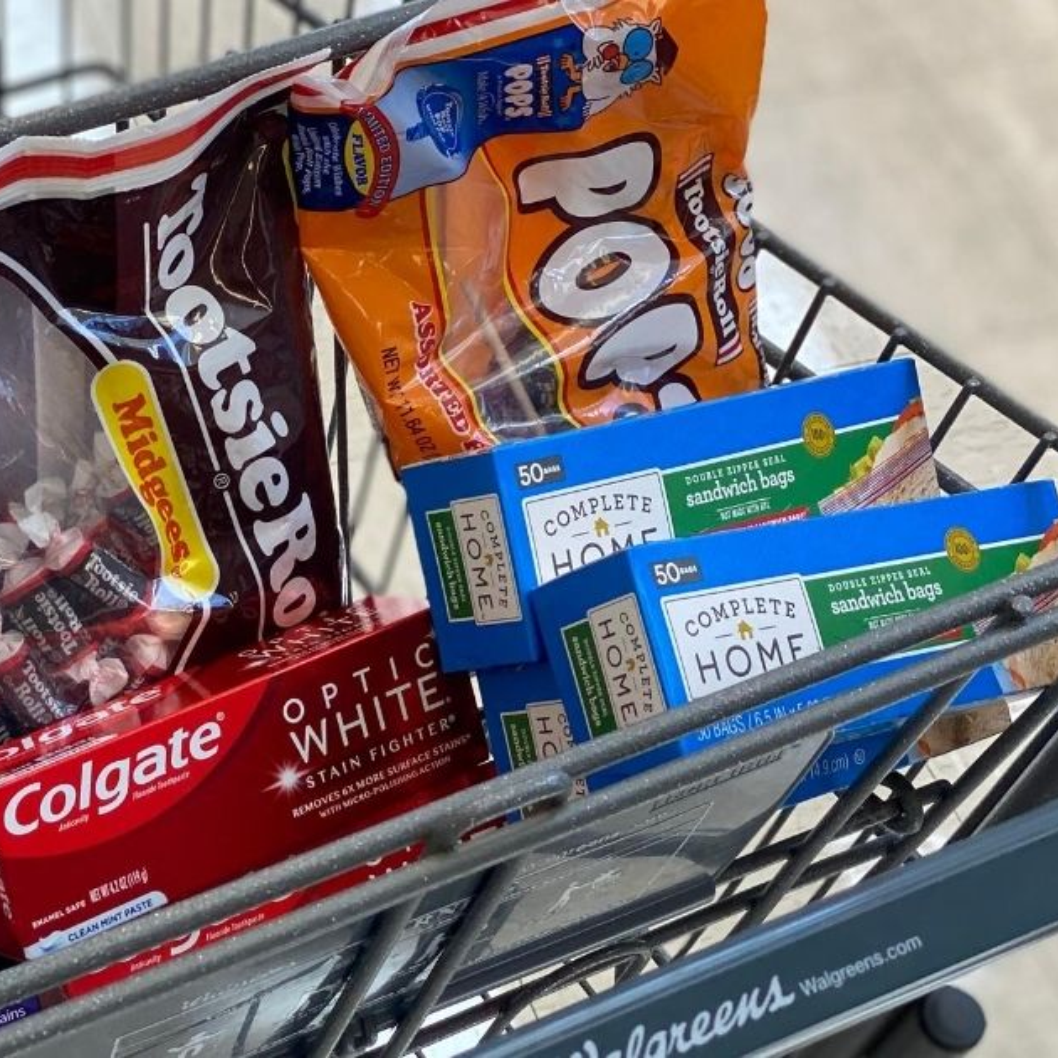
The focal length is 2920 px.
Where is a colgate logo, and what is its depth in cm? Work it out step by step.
Pixel: (109, 780)
Edge pixels: (0, 825), (222, 733)
Apparent size = √((222 − 0)² + (825 − 733)²) = 240 px
Actual size ≈ 7.3 cm
Distance = focal length × actual size / apparent size = 2920 × 7.3 / 240 = 88.8 cm
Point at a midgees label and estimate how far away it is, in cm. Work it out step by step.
Pixel: (157, 474)
Edge pixels: (111, 365), (205, 597)
Apparent size = √((205 − 111)² + (597 − 365)²) = 250 px
Actual size ≈ 8.2 cm
Distance = focal length × actual size / apparent size = 2920 × 8.2 / 250 = 95.8 cm
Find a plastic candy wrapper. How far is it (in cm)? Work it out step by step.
Pixel: (91, 413)
Edge pixels: (44, 722), (135, 130)
Apparent size = √((135 − 44)² + (722 − 130)²) = 599 px
Actual size ≈ 19.6 cm
Distance = focal length × actual size / apparent size = 2920 × 19.6 / 599 = 95.5 cm
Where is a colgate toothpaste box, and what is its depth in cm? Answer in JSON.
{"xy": [202, 776], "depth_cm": 90.4}
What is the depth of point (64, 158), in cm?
89.9
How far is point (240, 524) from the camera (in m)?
0.980
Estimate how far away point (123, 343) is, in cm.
95.3
